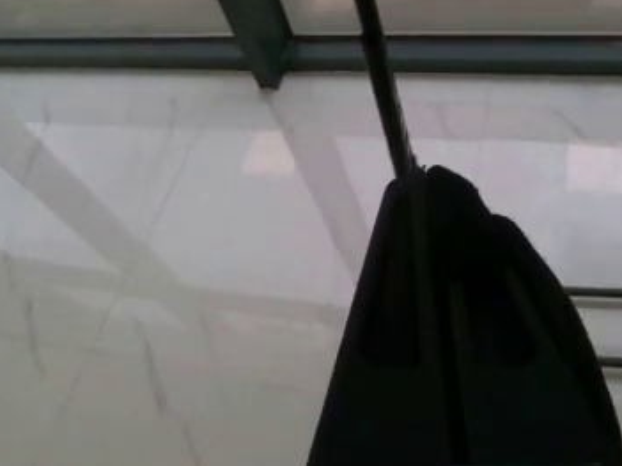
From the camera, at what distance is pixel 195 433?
1.163 meters

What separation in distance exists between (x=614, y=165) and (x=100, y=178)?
4.073ft

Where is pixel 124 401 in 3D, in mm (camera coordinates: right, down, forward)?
(-373, 341, 1239)

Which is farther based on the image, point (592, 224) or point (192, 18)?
point (192, 18)

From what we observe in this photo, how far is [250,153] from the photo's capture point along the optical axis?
143.6 centimetres

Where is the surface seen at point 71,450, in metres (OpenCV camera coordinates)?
(-0.471, 0.432, 1.226)

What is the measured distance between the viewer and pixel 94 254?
1.436 meters

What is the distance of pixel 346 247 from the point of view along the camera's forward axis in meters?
1.238

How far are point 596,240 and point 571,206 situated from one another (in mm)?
88

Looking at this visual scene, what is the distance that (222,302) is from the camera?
1.269 m

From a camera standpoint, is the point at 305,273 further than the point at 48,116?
No

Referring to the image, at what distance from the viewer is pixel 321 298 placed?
120.2 cm

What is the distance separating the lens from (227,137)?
1483 mm

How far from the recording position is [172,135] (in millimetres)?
1541

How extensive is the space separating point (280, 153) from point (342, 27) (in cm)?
37.9

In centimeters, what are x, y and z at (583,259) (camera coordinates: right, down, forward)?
(53.7, 5.3, 109.1)

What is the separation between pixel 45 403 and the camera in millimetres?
1294

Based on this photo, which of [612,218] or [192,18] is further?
[192,18]

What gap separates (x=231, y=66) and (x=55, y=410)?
93.0 cm

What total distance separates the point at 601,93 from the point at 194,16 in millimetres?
1073

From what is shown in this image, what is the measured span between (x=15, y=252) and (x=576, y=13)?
1.471m
